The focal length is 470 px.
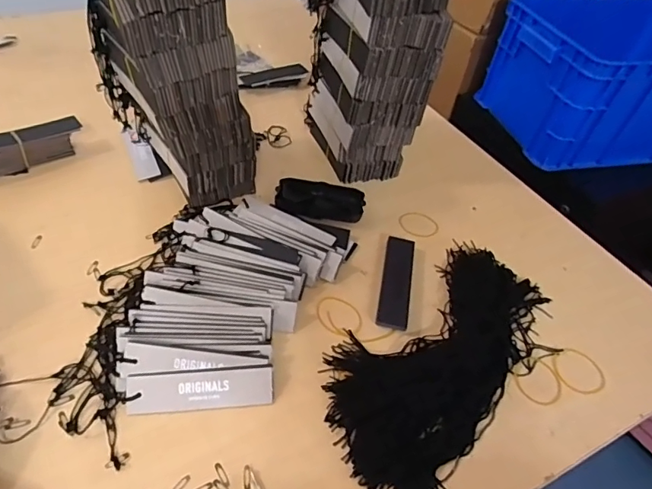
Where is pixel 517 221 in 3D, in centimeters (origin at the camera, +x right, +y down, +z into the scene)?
(24.5, -3.1, 62.1)

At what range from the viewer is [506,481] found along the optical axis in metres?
0.406

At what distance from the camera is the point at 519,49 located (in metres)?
0.947

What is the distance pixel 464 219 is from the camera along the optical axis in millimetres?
627

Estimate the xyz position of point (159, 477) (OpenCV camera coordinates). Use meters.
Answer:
(-0.133, 0.185, 0.370)

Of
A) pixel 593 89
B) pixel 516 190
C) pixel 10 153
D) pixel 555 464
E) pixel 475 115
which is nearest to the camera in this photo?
pixel 555 464

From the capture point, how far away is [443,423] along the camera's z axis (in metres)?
0.429

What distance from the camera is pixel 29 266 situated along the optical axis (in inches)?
19.10

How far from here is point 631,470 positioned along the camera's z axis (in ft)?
3.660

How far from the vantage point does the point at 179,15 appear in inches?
14.82

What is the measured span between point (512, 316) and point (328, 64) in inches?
15.05

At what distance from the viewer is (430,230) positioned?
606 mm

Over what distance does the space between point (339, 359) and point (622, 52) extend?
4.022 ft

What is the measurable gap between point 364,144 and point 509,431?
0.360 meters

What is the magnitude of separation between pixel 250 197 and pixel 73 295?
0.228m

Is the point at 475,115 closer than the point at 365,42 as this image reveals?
No

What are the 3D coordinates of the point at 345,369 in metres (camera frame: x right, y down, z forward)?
(0.017, 0.119, 0.452)

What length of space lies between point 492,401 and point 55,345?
16.25 inches

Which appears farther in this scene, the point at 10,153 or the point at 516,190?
the point at 516,190

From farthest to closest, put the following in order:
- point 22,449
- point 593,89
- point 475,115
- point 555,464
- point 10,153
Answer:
1. point 475,115
2. point 593,89
3. point 10,153
4. point 555,464
5. point 22,449

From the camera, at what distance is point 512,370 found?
0.478 m

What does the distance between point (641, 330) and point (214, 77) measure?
1.709 ft
